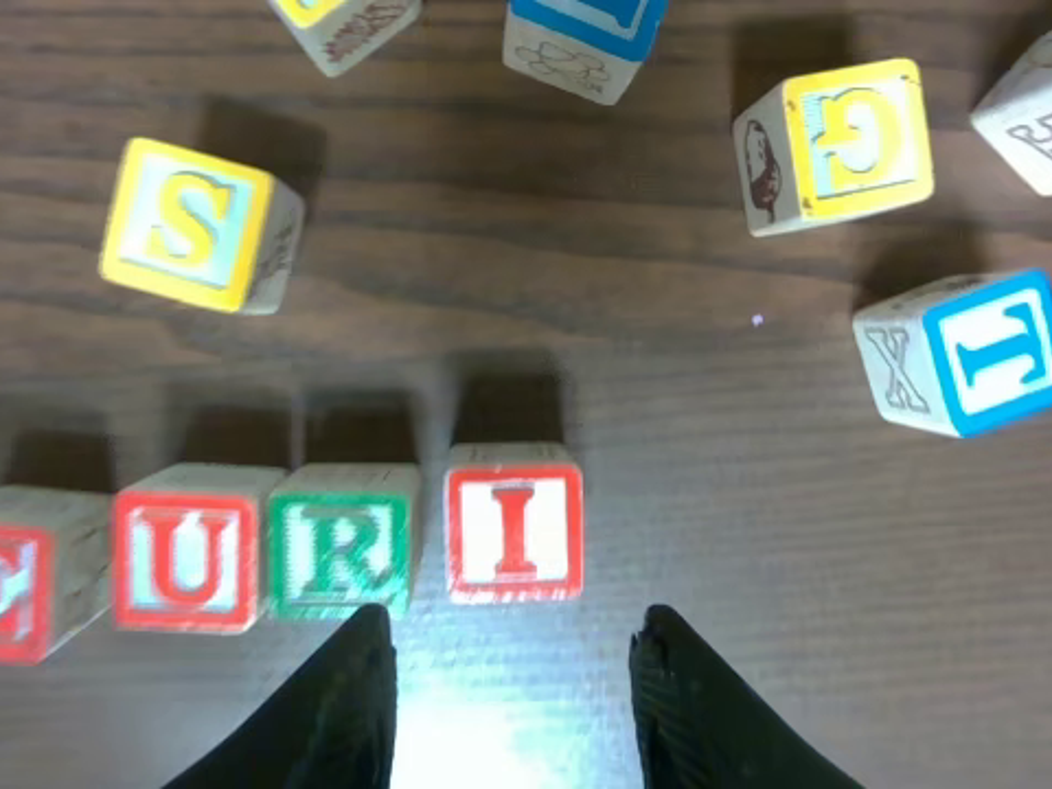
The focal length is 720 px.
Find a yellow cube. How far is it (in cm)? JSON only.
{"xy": [836, 130], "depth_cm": 15.0}
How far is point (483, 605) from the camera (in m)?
0.187
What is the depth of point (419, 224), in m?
0.177
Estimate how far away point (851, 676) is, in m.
0.194
